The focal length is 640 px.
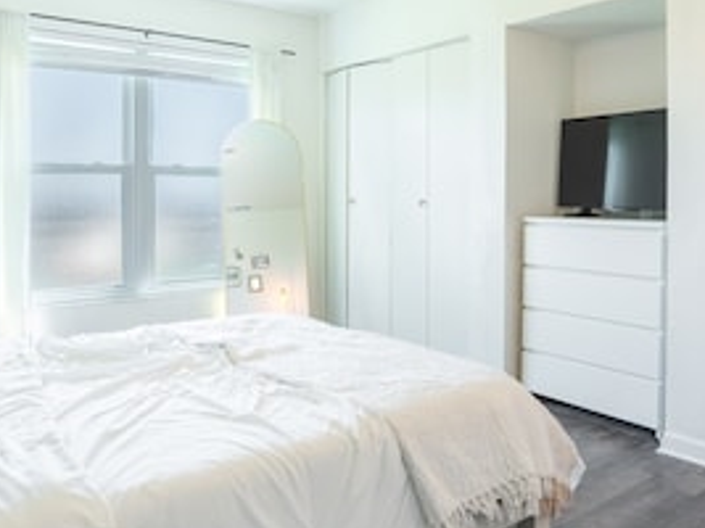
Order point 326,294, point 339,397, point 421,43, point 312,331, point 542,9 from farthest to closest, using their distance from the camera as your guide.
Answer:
point 326,294
point 421,43
point 542,9
point 312,331
point 339,397

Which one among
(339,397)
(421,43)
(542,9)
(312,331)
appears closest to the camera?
(339,397)

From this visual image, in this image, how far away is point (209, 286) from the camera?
180 inches

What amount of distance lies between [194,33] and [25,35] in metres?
1.06

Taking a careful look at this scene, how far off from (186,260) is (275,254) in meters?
0.69

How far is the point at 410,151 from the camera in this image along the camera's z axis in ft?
13.8

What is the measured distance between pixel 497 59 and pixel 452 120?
490 millimetres

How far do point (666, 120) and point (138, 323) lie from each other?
3.34 m

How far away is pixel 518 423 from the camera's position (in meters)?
1.97

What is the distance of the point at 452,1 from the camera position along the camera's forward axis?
3.75 metres

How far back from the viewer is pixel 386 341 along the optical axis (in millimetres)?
2492

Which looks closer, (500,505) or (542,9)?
(500,505)

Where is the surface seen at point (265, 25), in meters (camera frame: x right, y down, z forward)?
(-0.62, -1.76, 4.57)

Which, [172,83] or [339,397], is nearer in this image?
[339,397]

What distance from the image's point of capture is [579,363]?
341cm

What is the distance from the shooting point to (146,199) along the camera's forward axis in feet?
14.2

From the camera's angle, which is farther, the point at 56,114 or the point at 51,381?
the point at 56,114

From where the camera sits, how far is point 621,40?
11.8 feet

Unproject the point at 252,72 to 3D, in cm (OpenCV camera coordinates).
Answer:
(-70, -138, 449)

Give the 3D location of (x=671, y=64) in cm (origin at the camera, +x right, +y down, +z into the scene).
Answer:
(147, -92, 280)

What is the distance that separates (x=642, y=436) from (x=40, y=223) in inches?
143

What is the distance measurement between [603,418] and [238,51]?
131 inches

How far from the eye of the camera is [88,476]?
1.41 m
